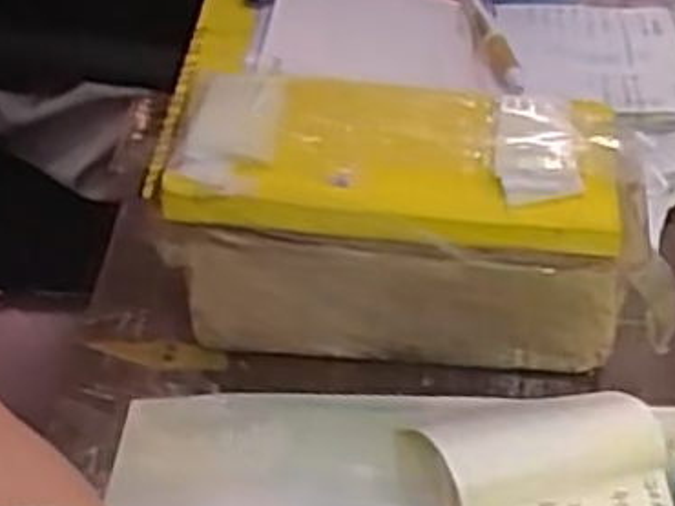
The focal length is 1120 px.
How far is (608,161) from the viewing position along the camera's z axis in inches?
15.44

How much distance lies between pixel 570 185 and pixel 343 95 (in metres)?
0.098

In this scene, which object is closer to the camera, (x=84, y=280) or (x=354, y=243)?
(x=354, y=243)

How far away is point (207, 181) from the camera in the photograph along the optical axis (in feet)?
1.266

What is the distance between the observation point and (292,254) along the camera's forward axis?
40.3cm

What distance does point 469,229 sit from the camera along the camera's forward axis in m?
0.372

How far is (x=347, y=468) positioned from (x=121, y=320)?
121mm

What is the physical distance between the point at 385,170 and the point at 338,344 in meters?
0.077

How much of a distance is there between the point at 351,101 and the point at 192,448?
14.1 cm

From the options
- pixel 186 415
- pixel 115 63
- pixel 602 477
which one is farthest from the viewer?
pixel 115 63

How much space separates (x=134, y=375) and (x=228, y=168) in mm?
98

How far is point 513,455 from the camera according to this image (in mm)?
371

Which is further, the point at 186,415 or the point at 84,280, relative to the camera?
the point at 84,280

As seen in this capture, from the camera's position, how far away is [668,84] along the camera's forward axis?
0.584 m

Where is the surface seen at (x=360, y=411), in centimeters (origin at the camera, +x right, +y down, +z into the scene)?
(0.9, 6.0, 41.9)

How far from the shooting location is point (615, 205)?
0.377m

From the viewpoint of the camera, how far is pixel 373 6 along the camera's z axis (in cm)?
67.9

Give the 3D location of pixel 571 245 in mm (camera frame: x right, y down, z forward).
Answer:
(79, -3, 374)

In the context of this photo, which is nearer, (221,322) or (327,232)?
(327,232)

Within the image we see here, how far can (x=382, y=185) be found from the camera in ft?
1.278

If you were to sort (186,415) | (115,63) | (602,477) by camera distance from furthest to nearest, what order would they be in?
(115,63), (186,415), (602,477)

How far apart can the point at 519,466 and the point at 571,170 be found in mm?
102

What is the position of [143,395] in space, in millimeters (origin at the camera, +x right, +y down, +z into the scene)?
(-73, 54, 423)
